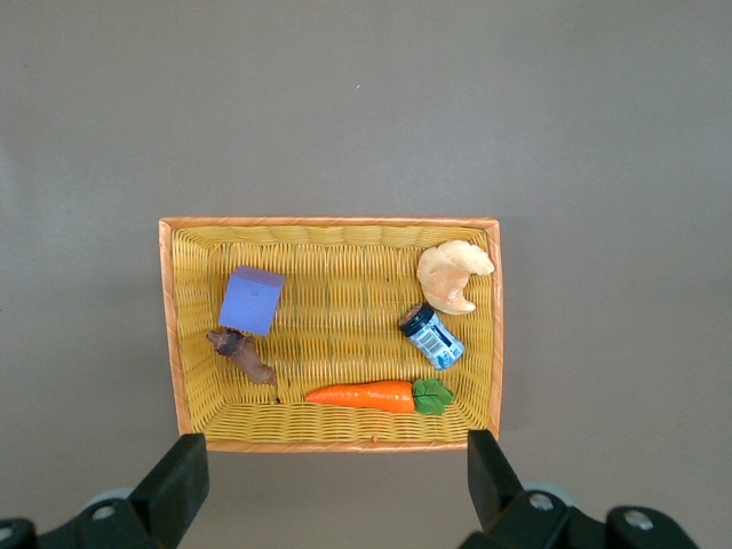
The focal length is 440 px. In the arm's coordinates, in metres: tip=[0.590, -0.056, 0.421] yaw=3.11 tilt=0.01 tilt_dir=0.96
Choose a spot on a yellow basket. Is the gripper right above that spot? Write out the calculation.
Yellow basket: at (349, 268)
Going straight down, the gripper lands at: (358, 282)
Gap right in the image ≈ -0.012 m
Gap up in the image ≈ 0.020 m
Image right, in the arm's axes = (cos(yaw), sin(yaw)) = (cos(3.11), sin(3.11)) = (-1.000, 0.032)
Image up, in the arm's axes = (-sin(yaw), cos(yaw)) = (-0.032, -1.000)
Move = gap right × image right + gap up × image up = -0.012 × (-1.000, 0.032) + 0.020 × (-0.032, -1.000) = (0.011, -0.020) m
New position = tip + move = (0.590, -0.056) + (0.011, -0.020) = (0.601, -0.076) m
Distance to move = √(0.011² + (-0.020)²) = 0.023 m
Lined up (within 0.02 m)? 0.023 ≥ 0.02, so no
